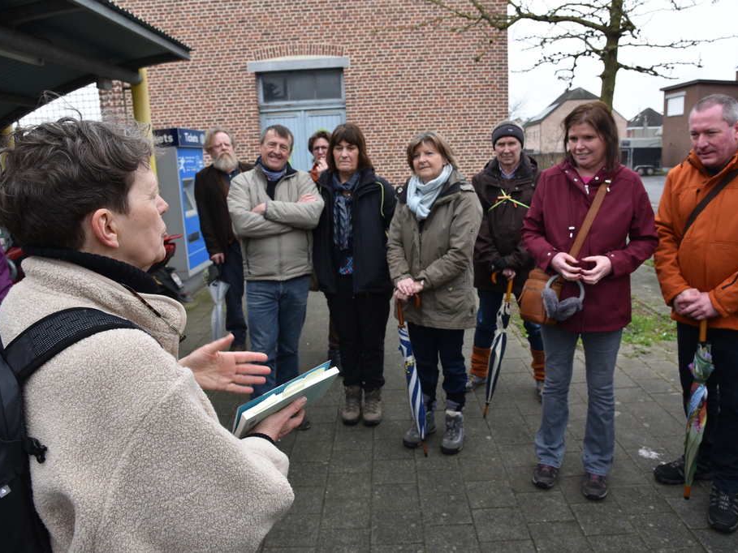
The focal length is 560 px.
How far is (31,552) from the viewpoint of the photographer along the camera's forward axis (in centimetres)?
112

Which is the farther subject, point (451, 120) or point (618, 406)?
point (451, 120)

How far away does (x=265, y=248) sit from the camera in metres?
3.98

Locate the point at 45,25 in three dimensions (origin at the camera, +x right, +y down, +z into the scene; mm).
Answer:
(-2374, -1843, 4167)

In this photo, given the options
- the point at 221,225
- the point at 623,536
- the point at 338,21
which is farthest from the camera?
the point at 338,21

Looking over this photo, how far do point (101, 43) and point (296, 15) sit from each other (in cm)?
720

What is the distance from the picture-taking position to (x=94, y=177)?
4.15 feet

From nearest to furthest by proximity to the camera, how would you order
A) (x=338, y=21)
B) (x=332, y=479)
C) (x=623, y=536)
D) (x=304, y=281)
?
(x=623, y=536) → (x=332, y=479) → (x=304, y=281) → (x=338, y=21)

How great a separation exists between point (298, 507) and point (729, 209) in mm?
2830

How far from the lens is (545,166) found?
37083 millimetres

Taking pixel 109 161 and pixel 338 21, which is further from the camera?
pixel 338 21

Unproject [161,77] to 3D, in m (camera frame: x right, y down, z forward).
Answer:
(-4.29, -4.12, 11.67)

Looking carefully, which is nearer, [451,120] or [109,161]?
[109,161]

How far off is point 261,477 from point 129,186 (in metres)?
0.73

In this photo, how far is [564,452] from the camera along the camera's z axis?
3.53 metres

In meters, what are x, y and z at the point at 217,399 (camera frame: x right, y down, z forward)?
(-1.24, 1.01, 4.64)

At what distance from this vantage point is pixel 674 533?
282 cm

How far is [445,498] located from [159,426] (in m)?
2.48

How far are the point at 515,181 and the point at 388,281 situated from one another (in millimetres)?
1331

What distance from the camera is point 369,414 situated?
413 cm

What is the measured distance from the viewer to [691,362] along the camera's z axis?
3.20 meters

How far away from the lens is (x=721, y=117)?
9.22 feet

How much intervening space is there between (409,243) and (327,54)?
347 inches
